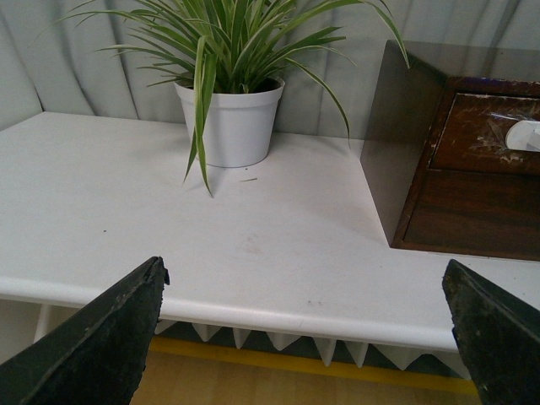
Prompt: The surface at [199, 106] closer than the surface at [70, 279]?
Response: Nope

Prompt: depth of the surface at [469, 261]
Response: About 40.1 cm.

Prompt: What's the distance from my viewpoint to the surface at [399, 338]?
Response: Roughly 31.7 cm.

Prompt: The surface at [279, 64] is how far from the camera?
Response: That's 56.6 cm.

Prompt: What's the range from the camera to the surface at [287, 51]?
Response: Around 51.3 cm.

